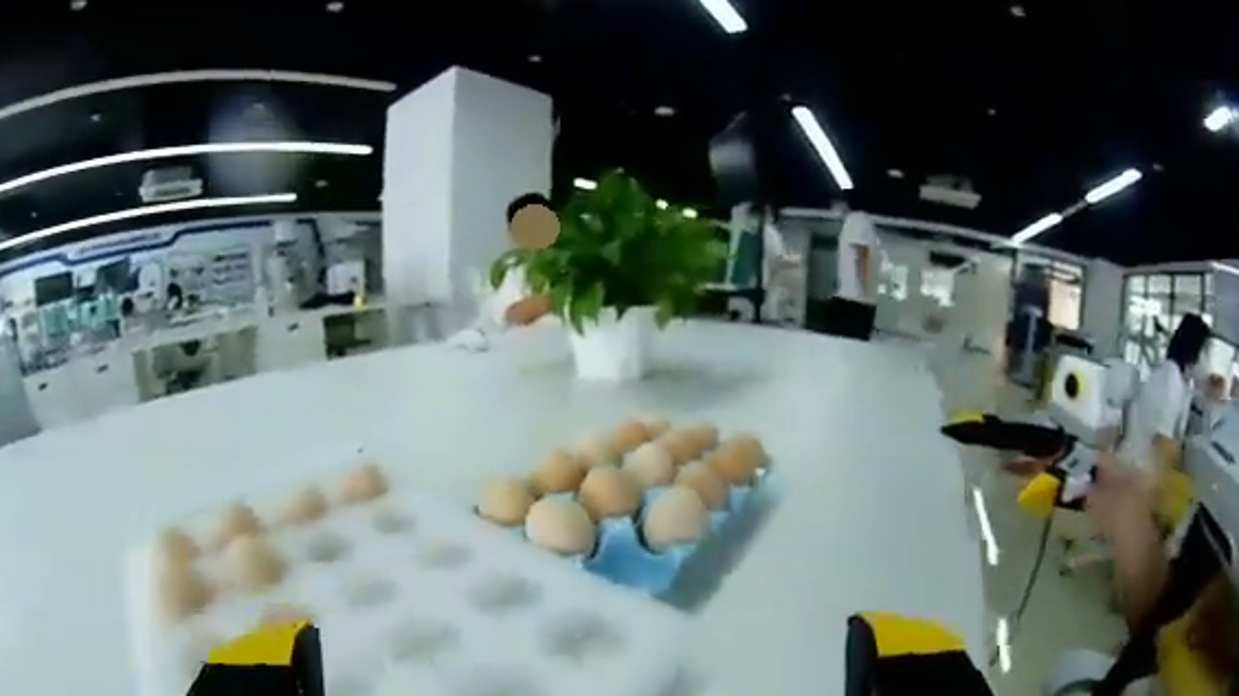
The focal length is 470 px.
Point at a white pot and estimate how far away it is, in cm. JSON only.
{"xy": [611, 350], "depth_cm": 80.4}
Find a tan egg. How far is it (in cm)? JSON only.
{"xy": [611, 492], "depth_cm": 30.3}
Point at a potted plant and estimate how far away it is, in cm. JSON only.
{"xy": [631, 262], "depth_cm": 69.8}
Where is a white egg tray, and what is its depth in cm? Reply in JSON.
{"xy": [495, 672], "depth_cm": 17.8}
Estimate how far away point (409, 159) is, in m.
3.258
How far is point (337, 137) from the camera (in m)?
3.868
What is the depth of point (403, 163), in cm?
332.3
